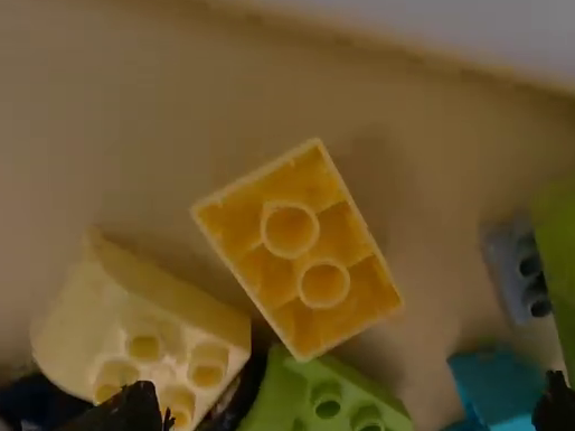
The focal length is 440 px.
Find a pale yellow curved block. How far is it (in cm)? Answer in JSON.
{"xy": [143, 334], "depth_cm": 11.0}
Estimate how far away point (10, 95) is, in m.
0.100
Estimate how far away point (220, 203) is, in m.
0.099
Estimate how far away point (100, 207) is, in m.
0.113
